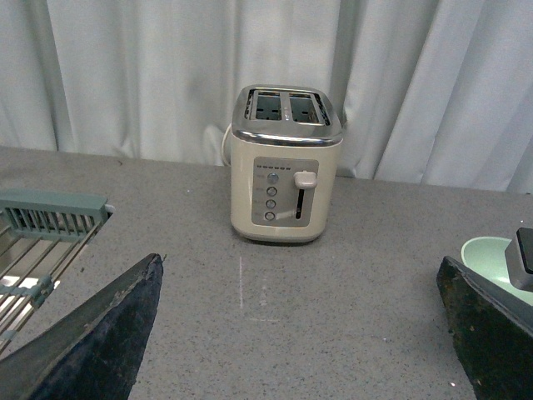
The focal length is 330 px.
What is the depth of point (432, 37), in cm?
54.8
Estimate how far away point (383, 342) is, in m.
0.38
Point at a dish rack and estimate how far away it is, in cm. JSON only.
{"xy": [47, 227], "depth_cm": 60.7}
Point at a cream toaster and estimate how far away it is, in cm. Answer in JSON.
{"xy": [286, 139], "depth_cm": 41.6}
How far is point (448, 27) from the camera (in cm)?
54.0
